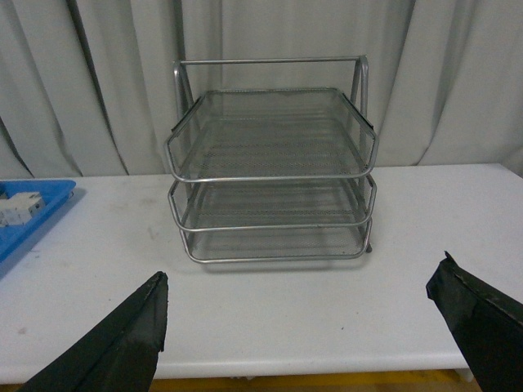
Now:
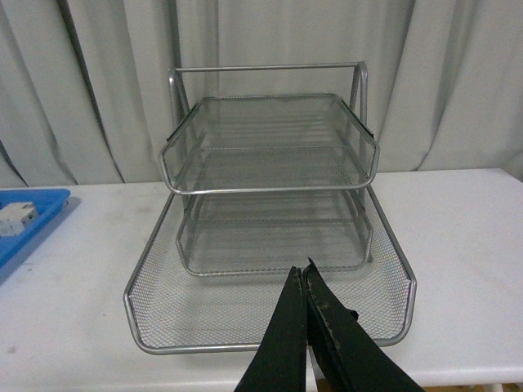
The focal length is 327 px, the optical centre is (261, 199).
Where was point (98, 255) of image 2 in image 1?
[103, 243]
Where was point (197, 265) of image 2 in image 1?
[200, 253]
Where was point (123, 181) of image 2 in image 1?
[127, 173]
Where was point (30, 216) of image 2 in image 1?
[37, 206]
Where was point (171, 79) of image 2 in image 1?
[176, 71]
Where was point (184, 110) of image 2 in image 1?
[188, 102]
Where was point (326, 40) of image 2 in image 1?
[328, 35]
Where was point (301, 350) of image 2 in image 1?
on the gripper
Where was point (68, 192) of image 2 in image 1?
[73, 183]
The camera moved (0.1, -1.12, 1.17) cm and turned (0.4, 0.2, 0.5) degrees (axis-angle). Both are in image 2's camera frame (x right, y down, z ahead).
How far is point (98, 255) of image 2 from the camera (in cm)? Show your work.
Same point in image 1: (103, 243)
Lens distortion: small
Corrected for the turn = (103, 243) rotated by (-0.4, -0.2, -0.5) degrees = (102, 247)
Shift in y = 247 - 255 = -8 px, too small to triangulate
Depth by eye ≈ 54.0 cm
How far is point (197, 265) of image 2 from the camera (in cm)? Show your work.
Same point in image 1: (200, 253)
Lens distortion: small
Corrected for the turn = (200, 253) rotated by (-0.4, -0.2, -0.5) degrees = (199, 256)
Shift in y = 256 - 265 = -9 px, too small to triangulate
Depth by eye ≈ 49.9 cm
